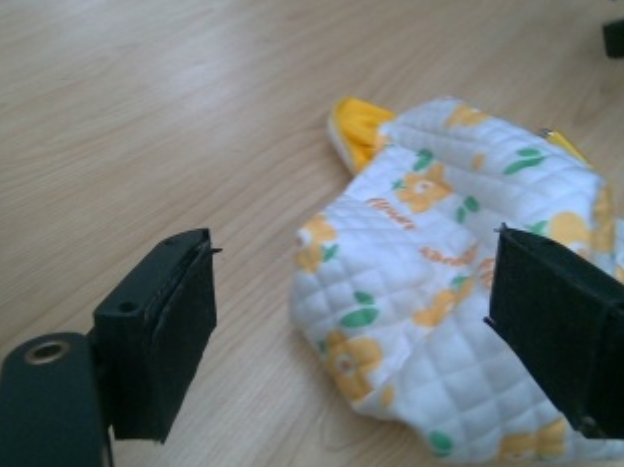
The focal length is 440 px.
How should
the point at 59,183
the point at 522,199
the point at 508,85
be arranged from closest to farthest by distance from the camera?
the point at 522,199
the point at 59,183
the point at 508,85

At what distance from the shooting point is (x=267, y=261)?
0.221m

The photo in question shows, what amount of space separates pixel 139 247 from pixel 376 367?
0.135 meters

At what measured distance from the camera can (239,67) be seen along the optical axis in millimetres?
309

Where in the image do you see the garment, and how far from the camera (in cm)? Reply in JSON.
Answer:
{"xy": [466, 293], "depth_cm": 15.9}

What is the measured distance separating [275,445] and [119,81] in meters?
0.253

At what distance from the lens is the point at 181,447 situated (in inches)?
6.77

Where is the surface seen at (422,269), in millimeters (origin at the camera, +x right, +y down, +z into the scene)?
(42, 14, 168)

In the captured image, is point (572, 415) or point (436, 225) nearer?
point (572, 415)

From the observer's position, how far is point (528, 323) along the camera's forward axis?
88 mm

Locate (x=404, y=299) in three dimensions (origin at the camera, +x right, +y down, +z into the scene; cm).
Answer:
(3.4, 2.5, 16.3)

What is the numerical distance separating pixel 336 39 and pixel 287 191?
15.8 cm

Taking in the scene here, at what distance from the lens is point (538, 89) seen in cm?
31.8

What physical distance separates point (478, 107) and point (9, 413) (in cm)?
31.1

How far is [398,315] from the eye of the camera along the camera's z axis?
6.37 inches

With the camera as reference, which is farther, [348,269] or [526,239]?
[348,269]

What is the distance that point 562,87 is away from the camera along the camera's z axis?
0.322 metres

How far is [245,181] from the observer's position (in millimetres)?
250
